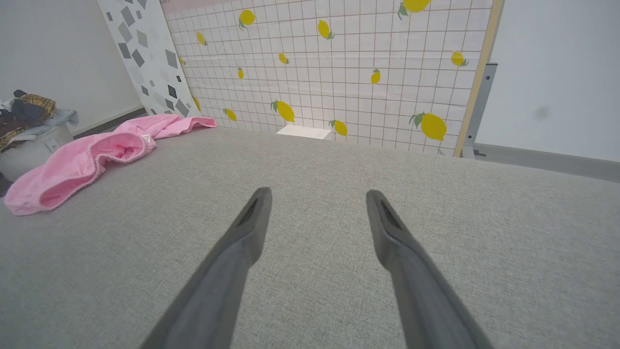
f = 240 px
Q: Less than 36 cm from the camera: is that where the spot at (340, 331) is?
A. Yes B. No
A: A. Yes
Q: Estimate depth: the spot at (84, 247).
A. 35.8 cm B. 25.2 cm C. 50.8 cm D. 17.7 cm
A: B. 25.2 cm
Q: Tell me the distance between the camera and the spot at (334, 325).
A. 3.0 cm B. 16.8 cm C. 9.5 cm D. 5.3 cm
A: B. 16.8 cm
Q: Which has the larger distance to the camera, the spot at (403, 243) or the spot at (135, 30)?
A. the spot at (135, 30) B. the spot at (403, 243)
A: A. the spot at (135, 30)
